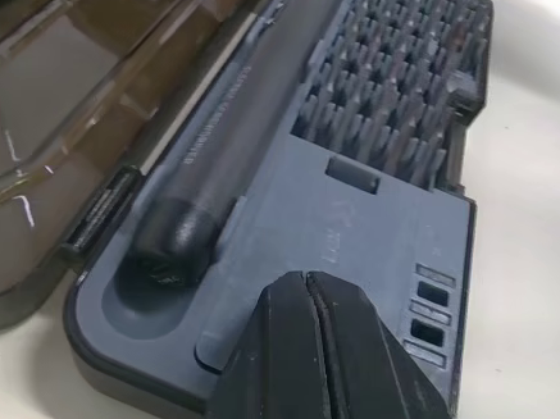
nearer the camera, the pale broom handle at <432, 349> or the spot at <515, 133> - can't see any pale broom handle
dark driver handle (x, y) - <245, 119>
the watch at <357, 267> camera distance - not visible
